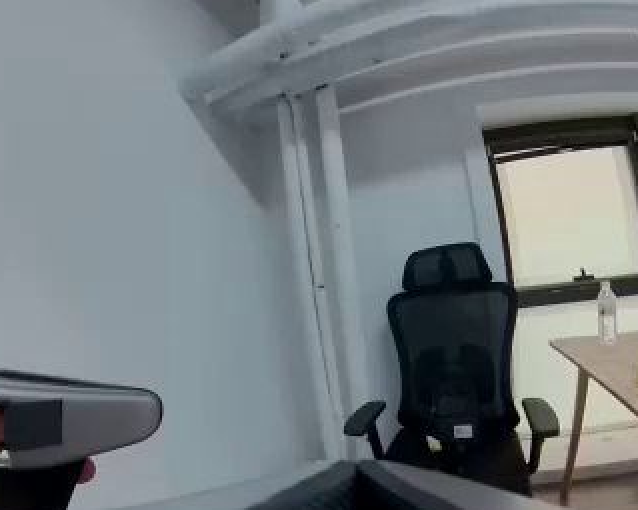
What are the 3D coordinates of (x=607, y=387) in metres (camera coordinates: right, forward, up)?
(0.748, 0.528, -0.315)

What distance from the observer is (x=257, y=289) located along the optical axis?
149.5 cm

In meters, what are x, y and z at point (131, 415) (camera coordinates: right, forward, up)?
(-0.088, 0.116, -0.069)

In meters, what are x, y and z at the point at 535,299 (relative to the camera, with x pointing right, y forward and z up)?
(1.109, 1.314, -0.193)

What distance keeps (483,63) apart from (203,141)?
4.355 feet

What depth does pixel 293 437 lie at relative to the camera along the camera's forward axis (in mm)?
1476

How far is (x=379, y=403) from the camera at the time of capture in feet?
3.322

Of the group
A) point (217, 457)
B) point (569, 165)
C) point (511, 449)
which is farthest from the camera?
point (569, 165)

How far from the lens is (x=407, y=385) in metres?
1.113

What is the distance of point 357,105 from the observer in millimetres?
1480

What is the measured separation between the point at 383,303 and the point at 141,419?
132.4 centimetres

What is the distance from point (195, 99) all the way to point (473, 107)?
1233 mm

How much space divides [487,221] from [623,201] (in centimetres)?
89.2

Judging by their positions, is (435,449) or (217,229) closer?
(435,449)

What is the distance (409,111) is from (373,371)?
50.06 inches

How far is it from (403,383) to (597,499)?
1.130 m

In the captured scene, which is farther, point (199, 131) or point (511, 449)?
point (199, 131)

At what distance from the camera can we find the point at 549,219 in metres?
1.337

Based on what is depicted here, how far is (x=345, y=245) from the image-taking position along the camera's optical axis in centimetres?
123.7

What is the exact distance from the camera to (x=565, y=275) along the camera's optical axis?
128.4 cm

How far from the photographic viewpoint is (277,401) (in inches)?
56.35

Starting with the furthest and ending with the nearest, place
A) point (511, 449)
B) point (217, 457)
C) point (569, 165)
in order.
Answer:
point (569, 165), point (217, 457), point (511, 449)

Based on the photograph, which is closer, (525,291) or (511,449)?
(511,449)
